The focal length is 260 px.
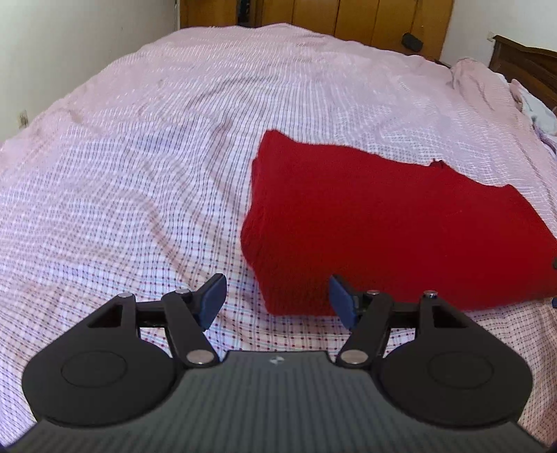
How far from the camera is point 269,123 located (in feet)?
1.19

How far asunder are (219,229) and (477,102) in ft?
3.35

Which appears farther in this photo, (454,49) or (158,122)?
(454,49)

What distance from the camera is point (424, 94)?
57.1cm

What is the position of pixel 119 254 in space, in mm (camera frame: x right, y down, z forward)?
(-143, 30, 202)

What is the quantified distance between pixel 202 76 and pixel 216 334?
1.690 feet

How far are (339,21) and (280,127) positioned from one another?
2.28 m

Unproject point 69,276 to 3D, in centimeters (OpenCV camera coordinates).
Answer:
(-19.0, 5.0, 17.6)

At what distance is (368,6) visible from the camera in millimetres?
1638

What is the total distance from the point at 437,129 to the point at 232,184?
1.412 ft

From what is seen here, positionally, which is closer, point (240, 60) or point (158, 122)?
point (158, 122)

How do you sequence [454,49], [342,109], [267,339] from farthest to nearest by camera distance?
1. [454,49]
2. [342,109]
3. [267,339]

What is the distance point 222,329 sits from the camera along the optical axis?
16.7cm

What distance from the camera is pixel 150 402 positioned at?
41 millimetres

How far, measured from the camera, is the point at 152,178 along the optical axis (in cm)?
26.7

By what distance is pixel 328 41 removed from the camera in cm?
92.4

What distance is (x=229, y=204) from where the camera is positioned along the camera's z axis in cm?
25.0

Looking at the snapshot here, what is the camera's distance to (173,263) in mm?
198

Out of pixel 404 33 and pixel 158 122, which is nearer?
pixel 158 122

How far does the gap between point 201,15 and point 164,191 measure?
2.92 meters

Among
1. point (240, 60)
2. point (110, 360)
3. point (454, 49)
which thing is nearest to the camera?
point (110, 360)

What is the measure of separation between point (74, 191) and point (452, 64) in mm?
2784

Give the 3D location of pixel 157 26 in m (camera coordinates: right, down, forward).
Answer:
(-1.194, -1.932, 1.818)
